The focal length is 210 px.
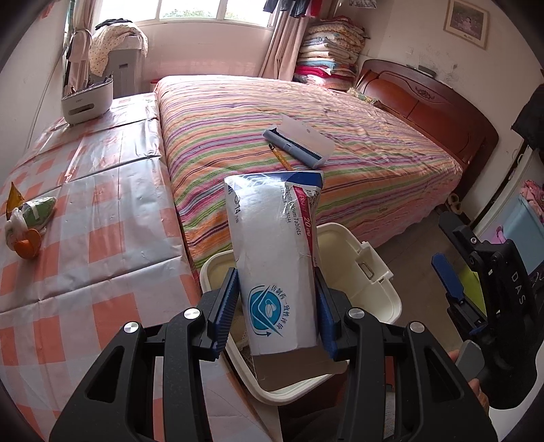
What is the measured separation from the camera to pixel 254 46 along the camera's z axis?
198.9 cm

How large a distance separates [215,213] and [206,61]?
8.704 feet

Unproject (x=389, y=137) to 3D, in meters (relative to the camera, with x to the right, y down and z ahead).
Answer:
(0.556, -0.411, 0.827)

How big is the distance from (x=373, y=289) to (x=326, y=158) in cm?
27.4

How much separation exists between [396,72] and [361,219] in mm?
2181

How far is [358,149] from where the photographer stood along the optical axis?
22.37 inches

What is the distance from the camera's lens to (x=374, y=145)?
0.644m

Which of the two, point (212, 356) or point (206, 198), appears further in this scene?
point (206, 198)

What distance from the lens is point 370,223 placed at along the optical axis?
22.35 inches

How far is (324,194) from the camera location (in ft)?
1.234

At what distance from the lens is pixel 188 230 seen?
290mm

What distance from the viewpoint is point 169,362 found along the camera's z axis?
0.164 ft

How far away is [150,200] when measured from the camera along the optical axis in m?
0.270

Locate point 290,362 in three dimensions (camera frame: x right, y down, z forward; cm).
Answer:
(1.0, 8.0, 10.2)

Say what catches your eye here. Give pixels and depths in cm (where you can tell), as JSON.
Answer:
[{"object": "checked table", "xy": [102, 211], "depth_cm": 23.4}, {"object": "white appliance", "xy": [87, 99]}, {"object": "open pencil case", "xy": [299, 139], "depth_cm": 43.1}, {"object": "open cream trash bin", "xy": [377, 269], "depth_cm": 27.1}]

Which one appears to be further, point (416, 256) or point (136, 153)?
point (416, 256)

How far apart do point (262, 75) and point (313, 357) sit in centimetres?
299.0

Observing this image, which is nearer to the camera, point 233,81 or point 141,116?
point 141,116
